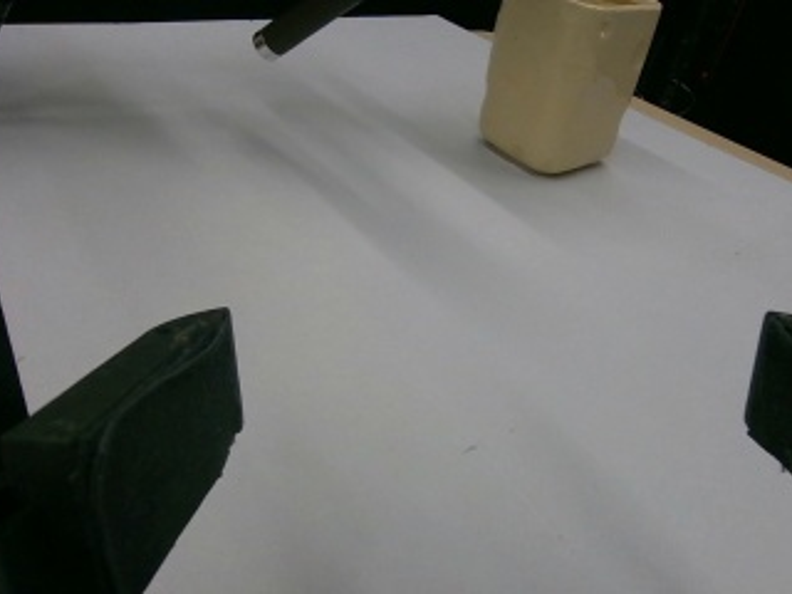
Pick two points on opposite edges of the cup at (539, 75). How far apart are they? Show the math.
Physical span ~ 9.7 cm
Edge pixels: (488, 66), (631, 93)
Apparent span = sqrt((631 - 488)**2 + (93 - 66)**2) = 146 px
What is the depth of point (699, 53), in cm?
160.5
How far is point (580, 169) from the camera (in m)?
0.39
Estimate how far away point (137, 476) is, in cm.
6.2
